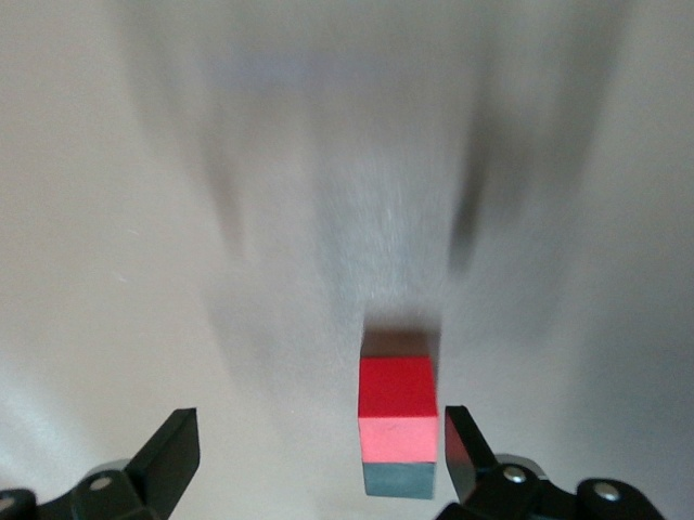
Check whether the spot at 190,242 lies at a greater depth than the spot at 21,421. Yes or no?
No
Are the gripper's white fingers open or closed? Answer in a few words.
Open, but they're black, not white.
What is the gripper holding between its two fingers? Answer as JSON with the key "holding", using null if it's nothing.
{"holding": null}
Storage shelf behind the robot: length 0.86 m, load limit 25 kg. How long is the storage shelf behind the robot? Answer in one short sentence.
The storage shelf is 0.86 m long.
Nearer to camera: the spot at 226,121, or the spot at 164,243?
spot at 226,121
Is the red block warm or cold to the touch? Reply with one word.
Unknown
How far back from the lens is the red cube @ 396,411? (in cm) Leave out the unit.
17.4
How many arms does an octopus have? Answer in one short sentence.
An octopus has eight arms.
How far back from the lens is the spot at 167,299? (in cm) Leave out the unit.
20.5
